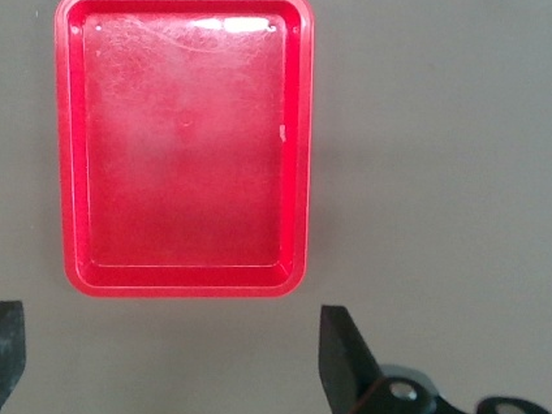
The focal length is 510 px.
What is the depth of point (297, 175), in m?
0.545
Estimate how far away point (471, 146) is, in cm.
56.1
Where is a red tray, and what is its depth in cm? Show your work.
Location: (185, 81)
Edges: (60, 141), (309, 141)
Size in the image = 309 - 60 = 249 px
Real size ≈ 26.4 cm
Depth = focal length * real size / size in the image = 510 * 26.4 / 249 = 54.1 cm
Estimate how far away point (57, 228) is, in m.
0.574
